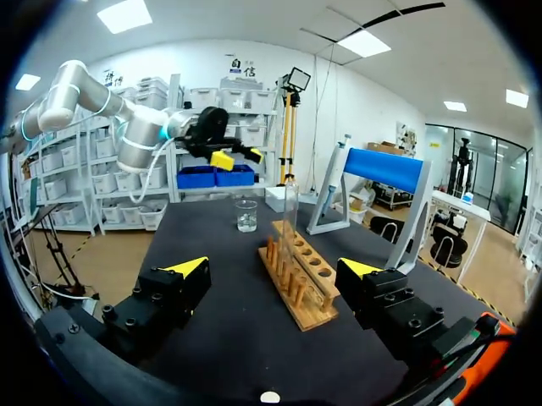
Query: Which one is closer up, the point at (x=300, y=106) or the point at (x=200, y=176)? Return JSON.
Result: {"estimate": "point at (x=200, y=176)"}
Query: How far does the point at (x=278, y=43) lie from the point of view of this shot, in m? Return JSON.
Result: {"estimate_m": 1.96}
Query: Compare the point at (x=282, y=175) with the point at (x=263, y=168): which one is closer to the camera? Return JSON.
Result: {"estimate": "point at (x=282, y=175)"}
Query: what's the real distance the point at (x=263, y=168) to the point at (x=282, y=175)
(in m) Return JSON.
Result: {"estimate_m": 0.60}
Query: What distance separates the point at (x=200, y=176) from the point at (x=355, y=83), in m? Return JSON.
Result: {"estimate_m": 3.17}
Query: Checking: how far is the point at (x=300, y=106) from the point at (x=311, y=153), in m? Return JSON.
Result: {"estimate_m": 0.76}
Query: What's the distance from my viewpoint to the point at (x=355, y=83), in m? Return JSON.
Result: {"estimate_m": 2.65}
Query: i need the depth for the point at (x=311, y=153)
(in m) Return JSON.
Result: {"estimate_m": 2.74}
